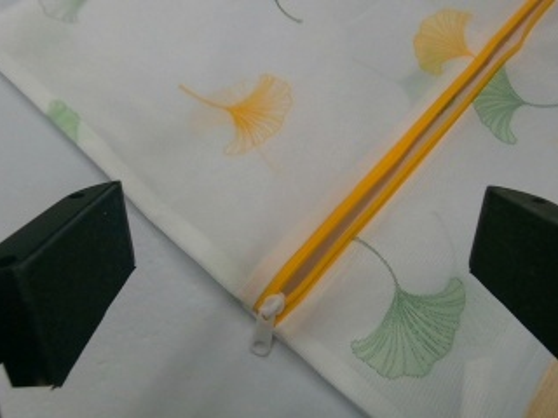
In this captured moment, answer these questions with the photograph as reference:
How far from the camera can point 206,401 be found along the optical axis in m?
0.14

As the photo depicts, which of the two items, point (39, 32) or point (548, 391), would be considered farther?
point (39, 32)

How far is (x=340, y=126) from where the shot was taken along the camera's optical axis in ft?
0.65

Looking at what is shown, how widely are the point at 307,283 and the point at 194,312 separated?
0.05m

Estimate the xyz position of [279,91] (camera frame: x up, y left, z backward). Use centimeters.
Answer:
(6.4, 0.0, -20.6)

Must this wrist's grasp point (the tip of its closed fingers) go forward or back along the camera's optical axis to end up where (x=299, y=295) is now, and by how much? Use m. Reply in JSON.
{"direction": "forward", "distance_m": 0.049}

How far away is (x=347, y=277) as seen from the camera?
0.17 meters

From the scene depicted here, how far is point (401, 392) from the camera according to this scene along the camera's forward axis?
0.488ft

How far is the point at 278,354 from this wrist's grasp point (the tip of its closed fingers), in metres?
0.07

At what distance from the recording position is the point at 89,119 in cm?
19.1

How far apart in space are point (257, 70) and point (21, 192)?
0.13 m

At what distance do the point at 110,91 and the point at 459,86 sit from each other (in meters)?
0.19

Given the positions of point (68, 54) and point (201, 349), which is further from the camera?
point (68, 54)

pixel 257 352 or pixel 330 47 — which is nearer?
pixel 257 352

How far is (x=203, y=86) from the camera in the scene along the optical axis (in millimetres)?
204

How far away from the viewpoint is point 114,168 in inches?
7.15

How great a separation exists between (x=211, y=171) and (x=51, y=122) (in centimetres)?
8.8

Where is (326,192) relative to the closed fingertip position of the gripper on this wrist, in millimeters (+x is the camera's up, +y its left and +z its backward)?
(10, -14, -72)

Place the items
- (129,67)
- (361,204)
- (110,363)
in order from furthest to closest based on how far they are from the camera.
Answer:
1. (129,67)
2. (361,204)
3. (110,363)

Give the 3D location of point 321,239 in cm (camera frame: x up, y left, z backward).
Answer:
(-1.4, -1.9, -17.1)

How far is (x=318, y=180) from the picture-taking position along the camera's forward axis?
186 millimetres

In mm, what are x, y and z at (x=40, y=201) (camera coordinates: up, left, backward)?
(4, 111, -174)

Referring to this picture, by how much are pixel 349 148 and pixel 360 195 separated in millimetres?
28

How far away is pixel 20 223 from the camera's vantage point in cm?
16.9

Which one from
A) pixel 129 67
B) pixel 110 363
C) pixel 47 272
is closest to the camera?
pixel 47 272

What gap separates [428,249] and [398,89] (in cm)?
9.3

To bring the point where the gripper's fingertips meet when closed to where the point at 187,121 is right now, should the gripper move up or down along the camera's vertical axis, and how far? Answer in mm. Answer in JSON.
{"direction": "up", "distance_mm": 47}
